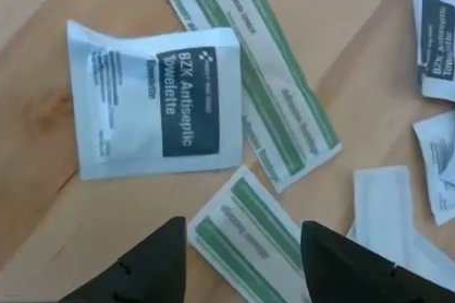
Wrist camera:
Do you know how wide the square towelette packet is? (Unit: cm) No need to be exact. 6
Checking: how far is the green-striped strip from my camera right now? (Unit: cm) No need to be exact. 13
